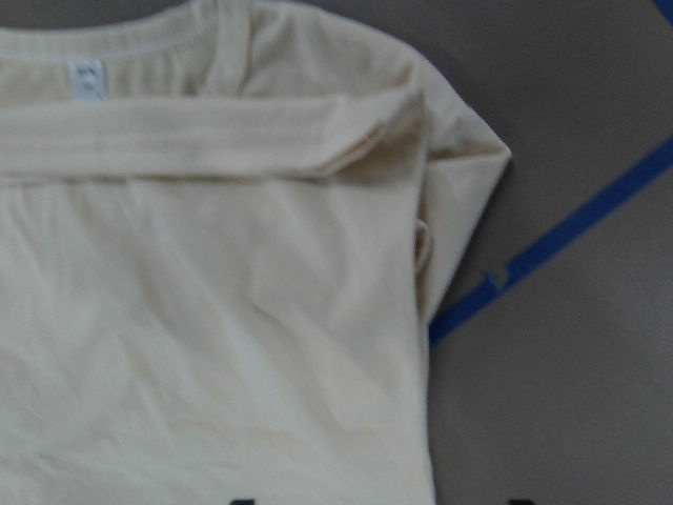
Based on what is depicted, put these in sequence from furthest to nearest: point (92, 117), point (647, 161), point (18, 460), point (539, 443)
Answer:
point (18, 460) > point (92, 117) > point (539, 443) > point (647, 161)

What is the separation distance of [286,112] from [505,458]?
0.203 metres

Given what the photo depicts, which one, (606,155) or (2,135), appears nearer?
(606,155)

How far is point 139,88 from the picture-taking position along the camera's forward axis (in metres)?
0.253

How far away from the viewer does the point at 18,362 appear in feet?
0.943

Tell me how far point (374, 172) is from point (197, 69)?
0.104 meters

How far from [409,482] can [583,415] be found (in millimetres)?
92

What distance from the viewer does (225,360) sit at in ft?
0.859

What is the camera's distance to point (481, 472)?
24.6cm

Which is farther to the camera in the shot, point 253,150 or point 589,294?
point 253,150

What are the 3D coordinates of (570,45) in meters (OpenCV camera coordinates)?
(0.100, -0.089, 0.209)

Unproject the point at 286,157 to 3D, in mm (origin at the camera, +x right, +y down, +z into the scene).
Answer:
(-25, -47, 242)

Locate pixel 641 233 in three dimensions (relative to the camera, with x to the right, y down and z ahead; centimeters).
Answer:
(13.4, -0.8, 21.4)

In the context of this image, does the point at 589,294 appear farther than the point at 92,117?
No

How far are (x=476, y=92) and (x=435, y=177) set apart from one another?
0.042m

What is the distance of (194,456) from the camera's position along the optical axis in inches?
10.78

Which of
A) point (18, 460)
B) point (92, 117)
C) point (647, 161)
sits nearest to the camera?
point (647, 161)

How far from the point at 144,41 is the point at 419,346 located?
0.208 metres

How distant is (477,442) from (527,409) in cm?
3.0

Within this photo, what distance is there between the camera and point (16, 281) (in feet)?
0.921

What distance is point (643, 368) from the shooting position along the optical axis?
223 millimetres

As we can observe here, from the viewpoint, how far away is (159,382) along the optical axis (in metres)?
0.272

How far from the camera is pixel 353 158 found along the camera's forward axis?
0.233m
